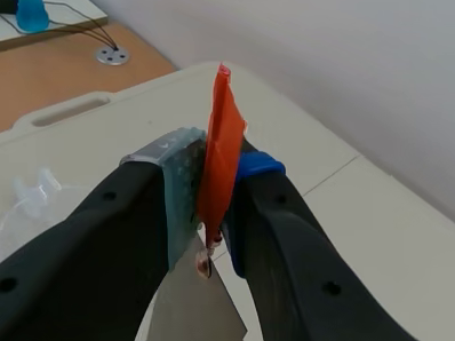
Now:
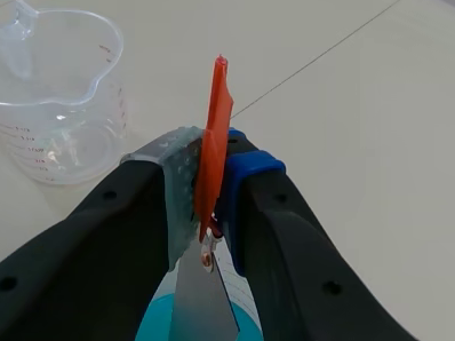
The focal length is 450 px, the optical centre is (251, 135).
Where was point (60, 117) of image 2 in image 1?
hidden
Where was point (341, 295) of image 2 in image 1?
on the gripper
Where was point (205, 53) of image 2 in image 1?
hidden
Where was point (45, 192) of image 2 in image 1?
hidden
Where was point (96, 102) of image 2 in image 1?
hidden
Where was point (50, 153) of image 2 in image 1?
hidden
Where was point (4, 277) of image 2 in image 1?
on the gripper
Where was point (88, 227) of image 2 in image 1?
on the gripper
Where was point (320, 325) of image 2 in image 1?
on the gripper
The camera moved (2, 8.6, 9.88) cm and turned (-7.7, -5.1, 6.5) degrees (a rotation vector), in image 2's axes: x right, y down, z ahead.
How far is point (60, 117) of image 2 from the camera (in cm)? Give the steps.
Match in image 1: hidden, so can't triangulate
Depth by eye ≈ 24.6 cm
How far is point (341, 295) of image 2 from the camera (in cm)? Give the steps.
Match in image 1: it moves with the camera, so can't triangulate
Depth by eye ≈ 6.4 cm
